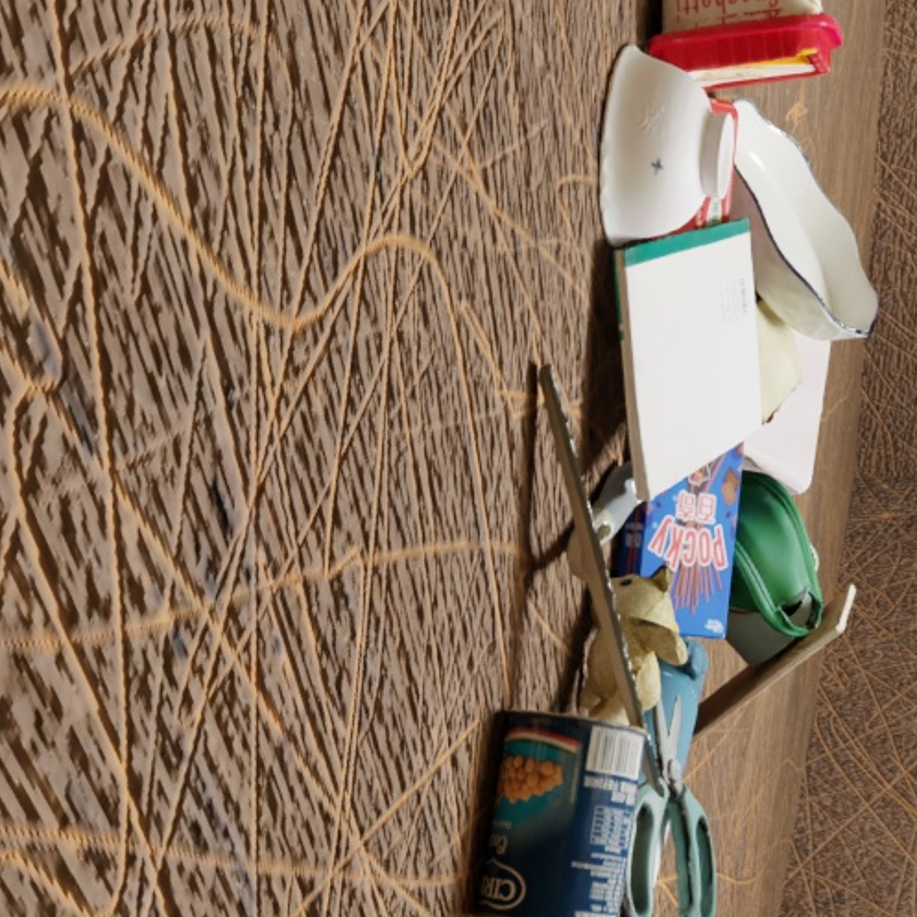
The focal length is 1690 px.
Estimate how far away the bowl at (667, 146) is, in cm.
100.2
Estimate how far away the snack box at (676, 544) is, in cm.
116.4
